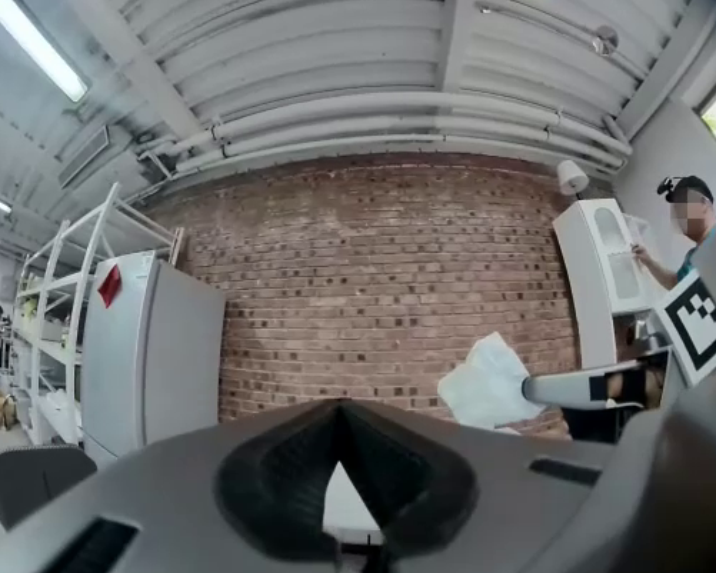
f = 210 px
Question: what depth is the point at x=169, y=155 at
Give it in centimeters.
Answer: 109 cm

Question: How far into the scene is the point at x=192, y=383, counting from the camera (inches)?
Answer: 30 in

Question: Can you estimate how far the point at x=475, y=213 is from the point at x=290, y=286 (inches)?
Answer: 48 in

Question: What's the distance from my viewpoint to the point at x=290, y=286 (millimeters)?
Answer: 1175 mm

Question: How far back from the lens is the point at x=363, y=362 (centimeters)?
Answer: 104 cm

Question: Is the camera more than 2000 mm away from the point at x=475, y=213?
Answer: no

